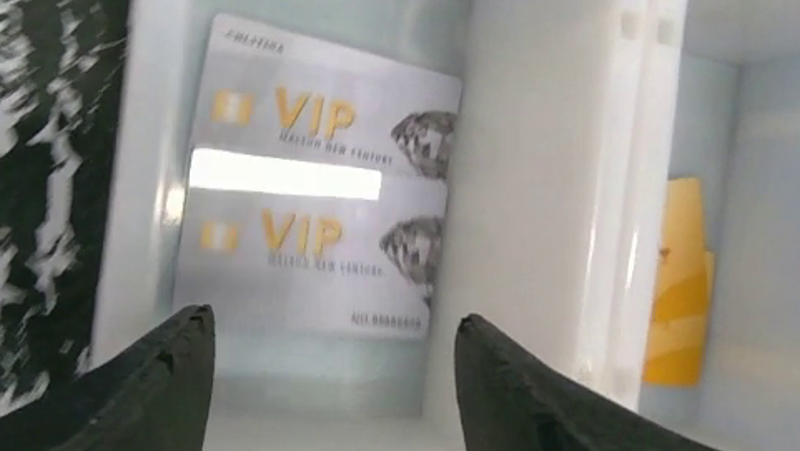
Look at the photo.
- If y grows downward from the top of the photo, does the pale credit card near (305, 263) have a smaller y than the white credit card near (313, 100)?
= no
- Would the white credit card near (313, 100) have a smaller row number than the pale credit card near (305, 263) in an image array where row 0 is the top?
= yes
